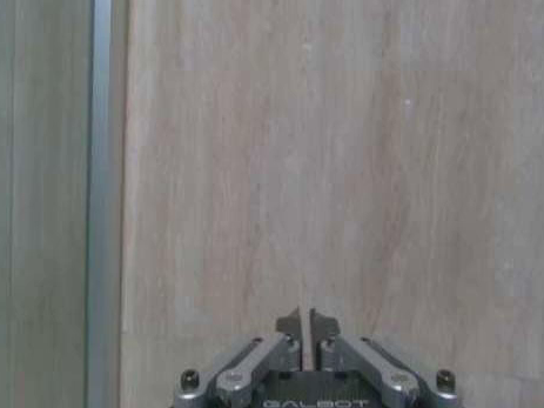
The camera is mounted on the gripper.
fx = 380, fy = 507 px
Question: how about the spot at x=341, y=133, is it farther than 100 cm from the camera
True or false?
Answer: false

Question: How far from the camera would you say the spot at x=537, y=204 is? No need to be exact.
Answer: 50 cm

Question: Looking at this photo, what's the depth of the spot at x=322, y=35? No need to be exact.
Answer: 53 cm

